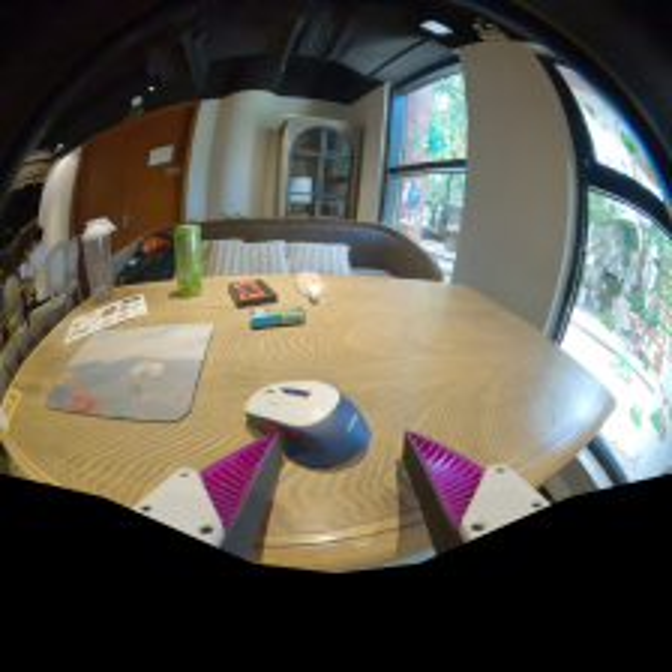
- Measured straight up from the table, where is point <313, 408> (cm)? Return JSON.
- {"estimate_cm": 4.4}
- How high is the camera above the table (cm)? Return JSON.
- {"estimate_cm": 17.8}
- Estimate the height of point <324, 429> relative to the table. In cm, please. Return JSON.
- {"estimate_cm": 3.8}
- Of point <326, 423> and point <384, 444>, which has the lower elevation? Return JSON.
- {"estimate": "point <384, 444>"}
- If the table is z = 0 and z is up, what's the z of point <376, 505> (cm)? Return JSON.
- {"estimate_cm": 0.0}
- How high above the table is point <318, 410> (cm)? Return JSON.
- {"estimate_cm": 4.4}
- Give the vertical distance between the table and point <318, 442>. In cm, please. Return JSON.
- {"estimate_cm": 3.1}
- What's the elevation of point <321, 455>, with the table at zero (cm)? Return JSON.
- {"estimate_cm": 1.9}
